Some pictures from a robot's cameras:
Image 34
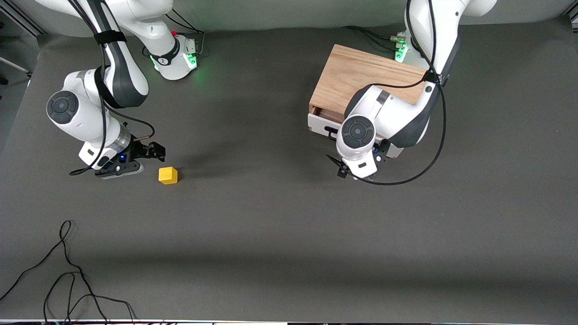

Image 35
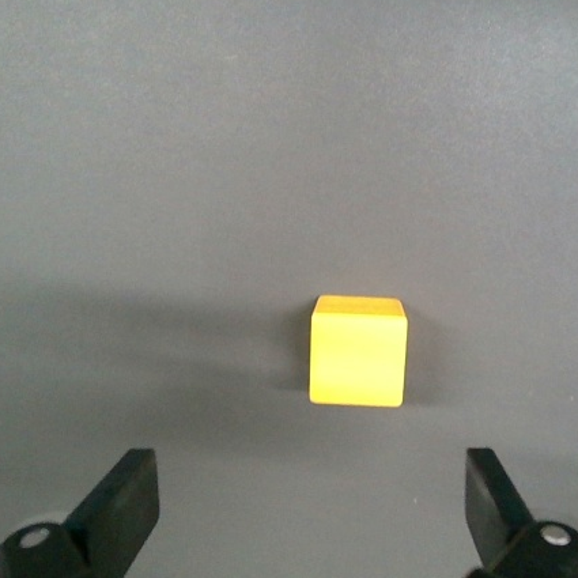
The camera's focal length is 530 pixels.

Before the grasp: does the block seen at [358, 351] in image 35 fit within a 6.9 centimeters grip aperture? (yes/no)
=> yes
